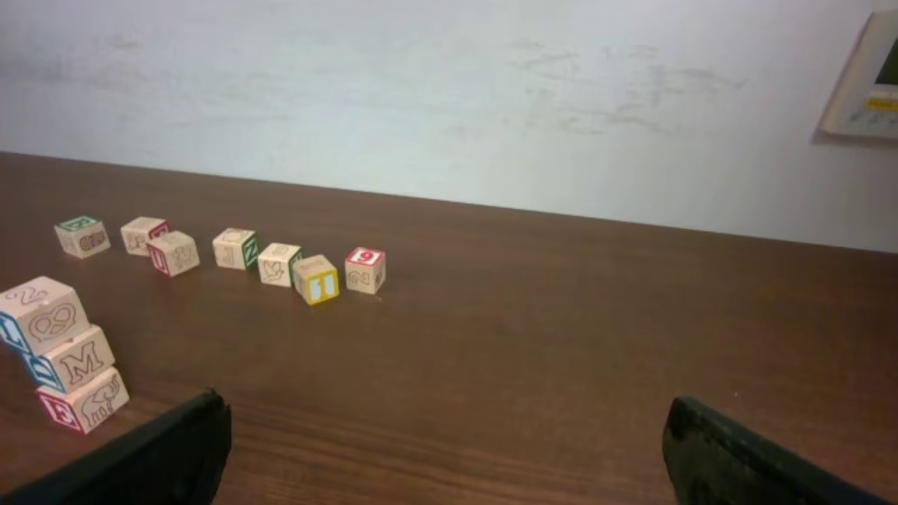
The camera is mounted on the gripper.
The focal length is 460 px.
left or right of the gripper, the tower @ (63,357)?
Left
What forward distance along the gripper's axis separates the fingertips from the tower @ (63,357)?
5.4 inches
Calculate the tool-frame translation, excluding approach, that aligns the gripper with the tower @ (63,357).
Left: 8.7 inches / down: 3.7 inches
